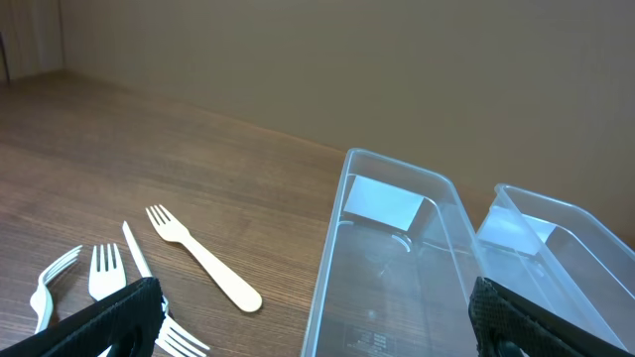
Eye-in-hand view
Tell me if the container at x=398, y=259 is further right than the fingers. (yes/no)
yes
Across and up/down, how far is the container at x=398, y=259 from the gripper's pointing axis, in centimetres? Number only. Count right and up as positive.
[9.8, -18.9]
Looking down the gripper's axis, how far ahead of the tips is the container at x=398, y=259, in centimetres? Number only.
24.0
